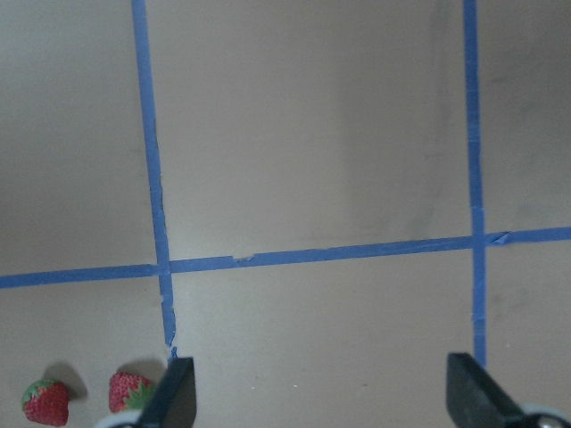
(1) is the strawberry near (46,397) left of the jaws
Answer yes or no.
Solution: yes
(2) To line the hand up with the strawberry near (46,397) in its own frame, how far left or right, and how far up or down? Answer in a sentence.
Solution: In the gripper's frame, pointing the fingers straight at the strawberry near (46,397) calls for a shift of 7.6in to the left and 3.7in down.
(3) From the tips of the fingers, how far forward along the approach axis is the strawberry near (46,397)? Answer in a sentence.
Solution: The strawberry near (46,397) lies ahead of the gripper tips, along the gripper axis, by 5.4in.
